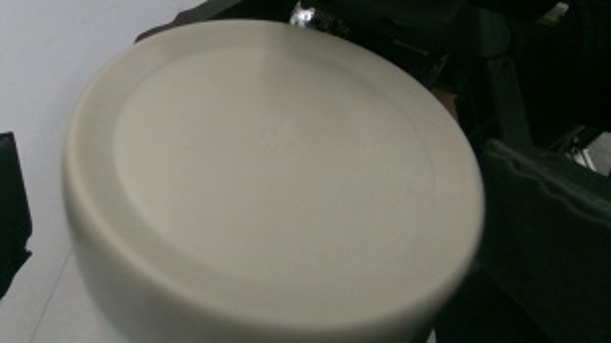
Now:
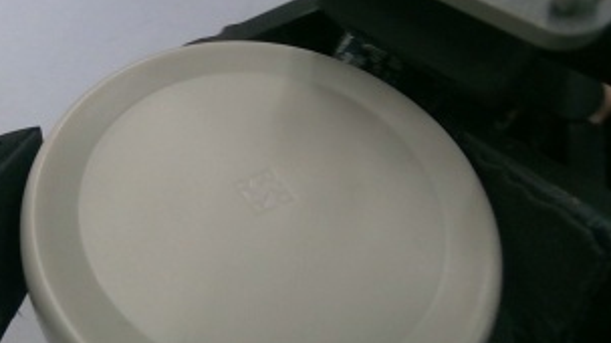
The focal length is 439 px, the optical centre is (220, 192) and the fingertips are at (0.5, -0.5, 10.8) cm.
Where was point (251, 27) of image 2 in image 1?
[204, 10]
